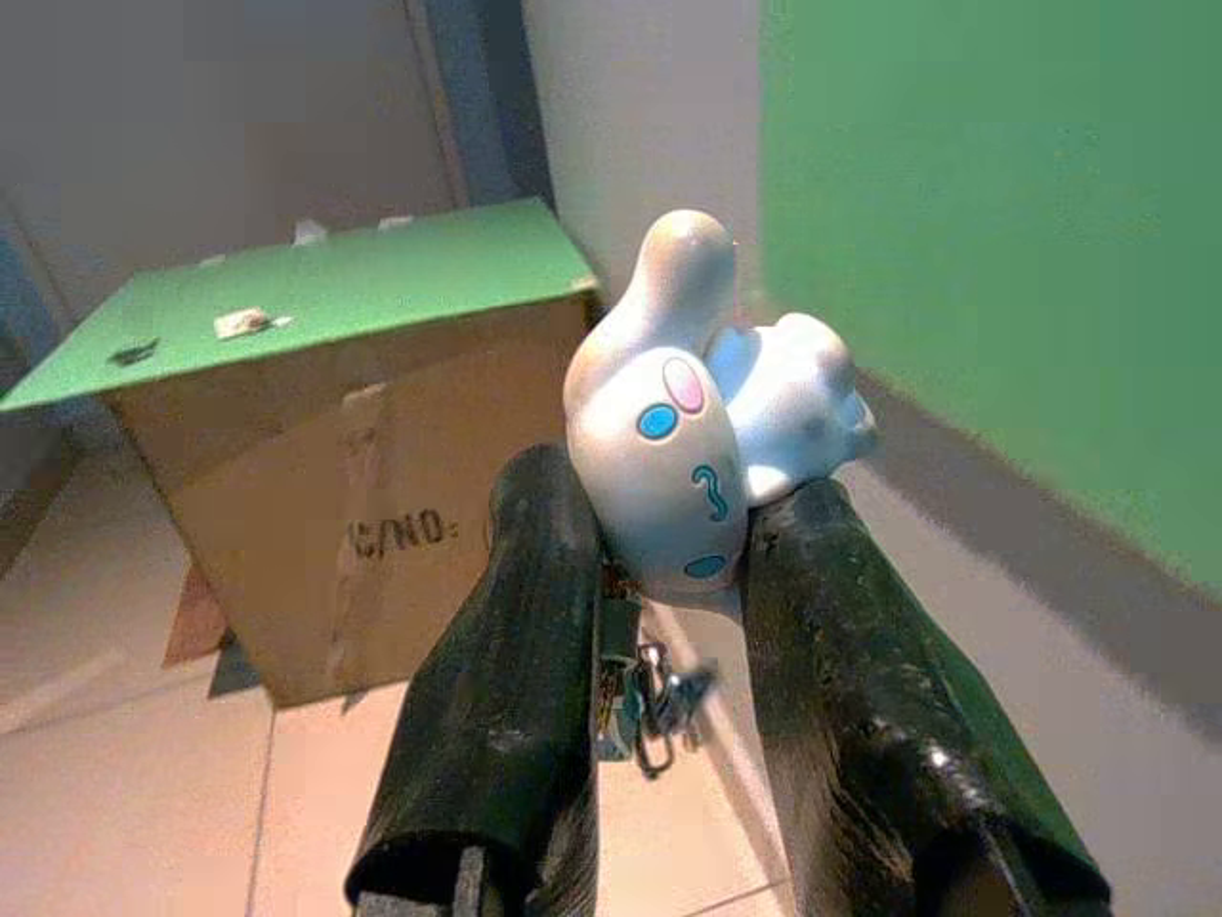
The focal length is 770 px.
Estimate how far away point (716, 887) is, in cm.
75.2
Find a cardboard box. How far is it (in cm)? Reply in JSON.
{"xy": [379, 386], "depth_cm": 80.1}
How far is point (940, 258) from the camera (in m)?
0.264
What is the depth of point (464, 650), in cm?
6.4
